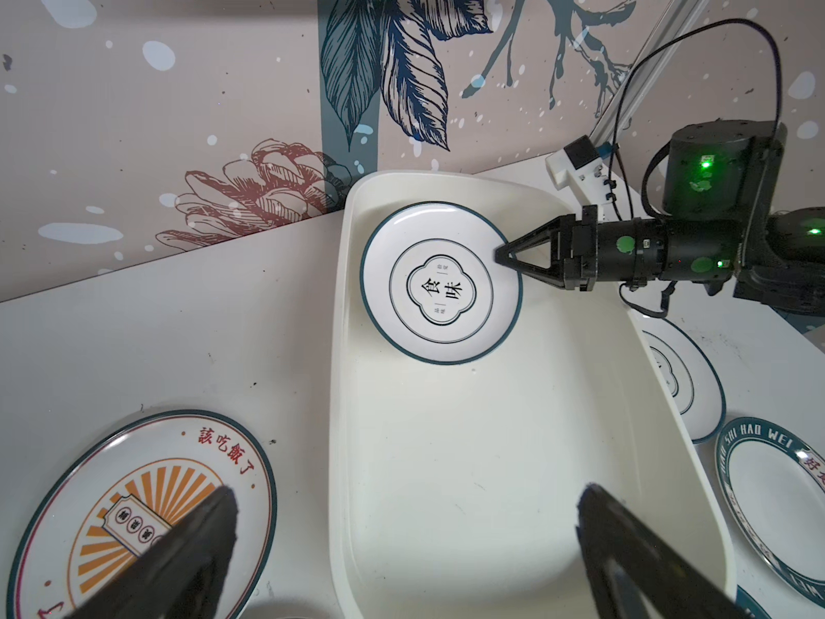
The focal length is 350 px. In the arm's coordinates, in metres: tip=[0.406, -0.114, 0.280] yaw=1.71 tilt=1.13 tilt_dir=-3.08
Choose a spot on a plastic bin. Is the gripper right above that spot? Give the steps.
Plastic bin: at (449, 483)
Spot straight below the gripper: (355, 560)
Offset right in the picture ~ 0.089 m
Offset up in the picture ~ 0.058 m
Picture right, in the arm's axes = (cos(yaw), sin(yaw)) = (cos(1.71), sin(1.71)) = (-0.139, 0.990)
Picture up, in the arm's axes = (-sin(yaw), cos(yaw)) = (-0.990, -0.139)
Move = offset right * picture right + offset up * picture up = 0.089 * (-0.139, 0.990) + 0.058 * (-0.990, -0.139) = (-0.070, 0.080) m
Target = tip + move = (0.406, -0.114) + (-0.070, 0.080) = (0.336, -0.034) m
Length of the move = sqrt((-0.070)**2 + 0.080**2) = 0.106 m
Lined up (within 0.02 m)? 0.106 >= 0.02, so no
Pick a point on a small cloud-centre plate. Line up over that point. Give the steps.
Small cloud-centre plate: at (441, 284)
Spot straight below the gripper: (355, 560)
Offset right in the picture ~ 0.083 m
Offset up in the picture ~ 0.254 m
Picture right, in the arm's axes = (cos(yaw), sin(yaw)) = (cos(1.71), sin(1.71)) = (-0.139, 0.990)
Picture up, in the arm's axes = (-sin(yaw), cos(yaw)) = (-0.990, -0.139)
Move = offset right * picture right + offset up * picture up = 0.083 * (-0.139, 0.990) + 0.254 * (-0.990, -0.139) = (-0.263, 0.047) m
Target = tip + move = (0.406, -0.114) + (-0.263, 0.047) = (0.143, -0.067) m
Length of the move = sqrt((-0.263)**2 + 0.047**2) = 0.267 m
Lined up to begin with (within 0.02 m)? 0.267 >= 0.02, so no
